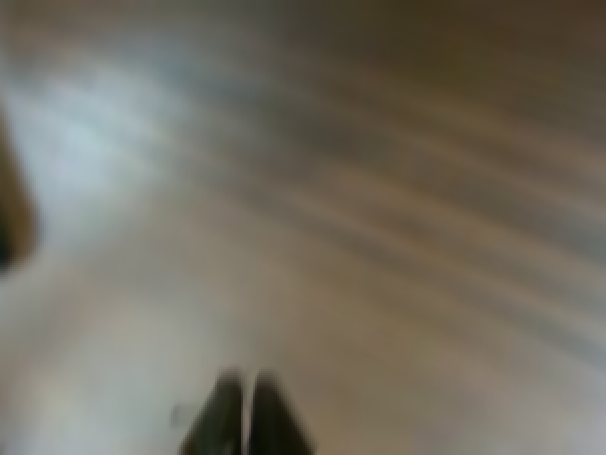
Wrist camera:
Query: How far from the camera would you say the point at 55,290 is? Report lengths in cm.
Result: 19.1
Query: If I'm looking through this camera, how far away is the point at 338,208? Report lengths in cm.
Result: 11.1
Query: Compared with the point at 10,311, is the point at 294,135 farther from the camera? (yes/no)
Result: no
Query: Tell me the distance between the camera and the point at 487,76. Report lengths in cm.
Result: 8.4
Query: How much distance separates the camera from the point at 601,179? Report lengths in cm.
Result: 8.5
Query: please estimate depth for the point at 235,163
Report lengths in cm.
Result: 11.8
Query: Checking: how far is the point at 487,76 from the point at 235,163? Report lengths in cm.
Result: 5.6
